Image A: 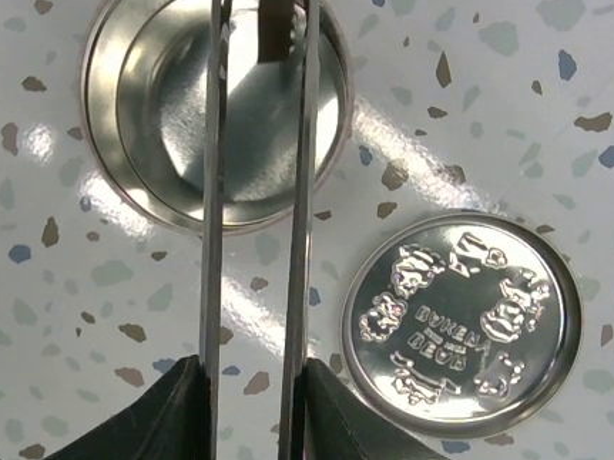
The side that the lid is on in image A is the right.
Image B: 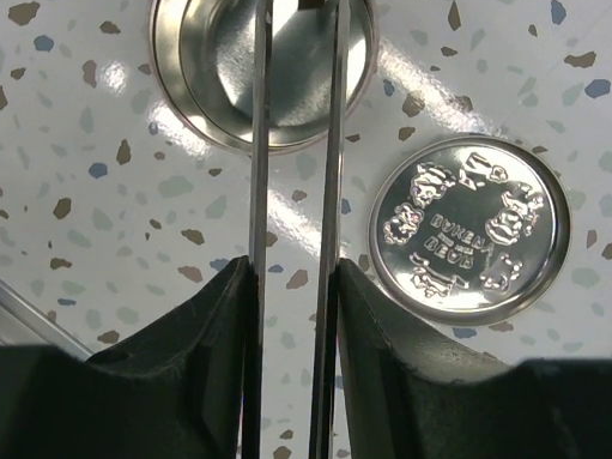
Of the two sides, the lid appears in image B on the right.
